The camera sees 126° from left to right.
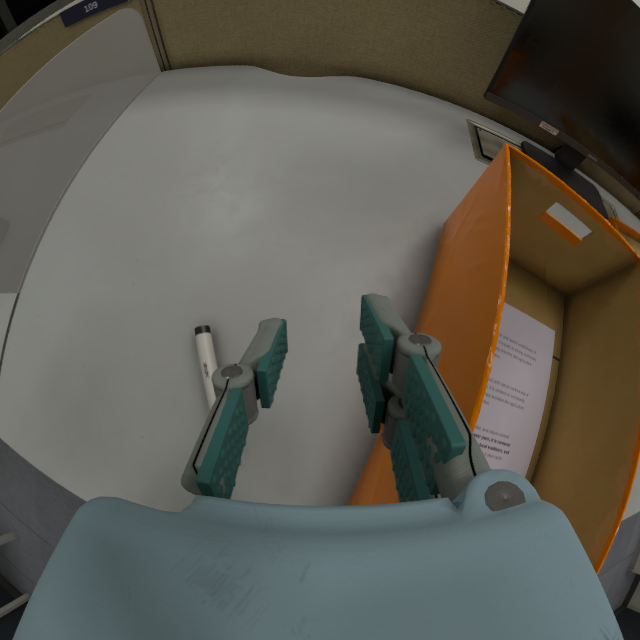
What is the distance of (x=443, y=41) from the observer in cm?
32.4

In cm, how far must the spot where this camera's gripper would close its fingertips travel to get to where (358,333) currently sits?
18.0

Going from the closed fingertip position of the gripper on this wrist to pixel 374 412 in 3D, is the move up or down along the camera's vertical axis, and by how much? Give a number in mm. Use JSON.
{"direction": "down", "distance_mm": 21}

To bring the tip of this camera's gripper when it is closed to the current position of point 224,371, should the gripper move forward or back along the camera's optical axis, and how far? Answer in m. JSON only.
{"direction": "back", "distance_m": 0.035}

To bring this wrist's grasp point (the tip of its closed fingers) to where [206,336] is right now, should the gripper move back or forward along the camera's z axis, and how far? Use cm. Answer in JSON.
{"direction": "forward", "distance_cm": 14.8}

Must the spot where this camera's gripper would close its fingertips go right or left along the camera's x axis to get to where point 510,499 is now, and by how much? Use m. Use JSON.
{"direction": "right", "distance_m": 0.030}

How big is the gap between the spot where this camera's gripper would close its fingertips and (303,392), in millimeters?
168

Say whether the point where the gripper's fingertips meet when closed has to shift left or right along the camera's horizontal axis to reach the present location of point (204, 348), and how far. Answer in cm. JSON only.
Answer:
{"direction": "left", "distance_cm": 11.6}

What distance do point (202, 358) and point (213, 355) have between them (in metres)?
0.012

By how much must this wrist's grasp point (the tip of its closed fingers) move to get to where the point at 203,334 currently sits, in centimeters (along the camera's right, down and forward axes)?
(-11.9, 0.0, 14.7)

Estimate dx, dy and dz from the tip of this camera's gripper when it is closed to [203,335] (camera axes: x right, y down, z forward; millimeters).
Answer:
(-119, 1, 147)

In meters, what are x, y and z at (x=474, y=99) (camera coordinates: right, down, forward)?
(0.328, -0.468, 0.428)

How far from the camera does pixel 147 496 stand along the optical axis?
241 millimetres

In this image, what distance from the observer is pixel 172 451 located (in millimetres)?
259

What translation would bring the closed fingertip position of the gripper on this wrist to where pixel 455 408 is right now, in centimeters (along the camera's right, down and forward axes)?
(3.0, 0.5, -7.1)

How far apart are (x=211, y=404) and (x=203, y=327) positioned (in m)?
0.078

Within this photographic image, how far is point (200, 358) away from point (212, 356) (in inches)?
0.50

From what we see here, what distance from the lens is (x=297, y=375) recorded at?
0.290 meters

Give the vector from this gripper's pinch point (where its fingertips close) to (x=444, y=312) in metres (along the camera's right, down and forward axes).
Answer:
(0.109, -0.021, 0.111)

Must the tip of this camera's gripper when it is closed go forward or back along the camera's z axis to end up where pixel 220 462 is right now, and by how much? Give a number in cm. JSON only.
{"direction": "back", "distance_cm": 6.7}
